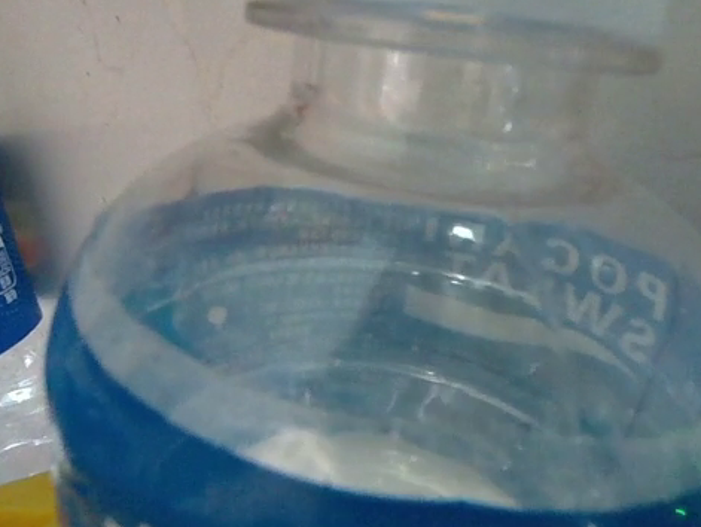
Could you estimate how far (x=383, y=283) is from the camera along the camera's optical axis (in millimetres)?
86

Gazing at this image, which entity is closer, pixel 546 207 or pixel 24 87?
pixel 546 207

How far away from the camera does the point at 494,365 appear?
79 mm

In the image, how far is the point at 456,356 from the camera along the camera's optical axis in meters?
0.080

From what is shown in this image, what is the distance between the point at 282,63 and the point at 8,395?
0.134 m

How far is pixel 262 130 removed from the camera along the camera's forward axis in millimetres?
96

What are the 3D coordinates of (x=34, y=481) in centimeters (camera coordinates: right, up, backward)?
(-4.2, -2.9, -7.8)

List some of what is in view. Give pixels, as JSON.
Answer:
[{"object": "round bottle", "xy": [408, 420]}]

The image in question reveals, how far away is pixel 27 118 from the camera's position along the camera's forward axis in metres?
0.124

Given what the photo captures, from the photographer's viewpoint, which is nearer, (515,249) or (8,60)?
(515,249)

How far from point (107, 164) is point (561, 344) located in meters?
0.091

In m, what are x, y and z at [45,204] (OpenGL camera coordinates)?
(-0.067, 0.013, -0.128)

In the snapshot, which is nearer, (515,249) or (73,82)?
(515,249)

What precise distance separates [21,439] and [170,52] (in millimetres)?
130

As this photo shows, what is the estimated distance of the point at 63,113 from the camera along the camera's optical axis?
118 millimetres

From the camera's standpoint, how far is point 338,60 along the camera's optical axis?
0.085 metres

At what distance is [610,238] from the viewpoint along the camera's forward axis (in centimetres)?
7.5
